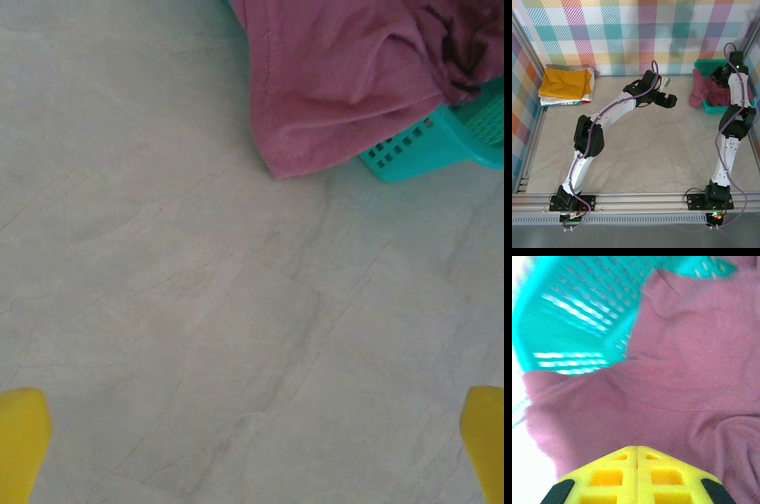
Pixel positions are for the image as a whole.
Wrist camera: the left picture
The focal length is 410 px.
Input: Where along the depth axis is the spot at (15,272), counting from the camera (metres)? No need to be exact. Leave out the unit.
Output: 0.24
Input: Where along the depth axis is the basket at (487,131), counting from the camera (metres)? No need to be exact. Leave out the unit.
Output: 0.31
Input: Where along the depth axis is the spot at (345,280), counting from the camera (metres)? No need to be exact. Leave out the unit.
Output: 0.30
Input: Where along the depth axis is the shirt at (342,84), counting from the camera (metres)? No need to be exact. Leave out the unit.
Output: 0.24
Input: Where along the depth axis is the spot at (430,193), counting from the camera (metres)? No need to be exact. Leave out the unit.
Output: 0.36
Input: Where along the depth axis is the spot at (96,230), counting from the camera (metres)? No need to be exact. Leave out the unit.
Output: 0.26
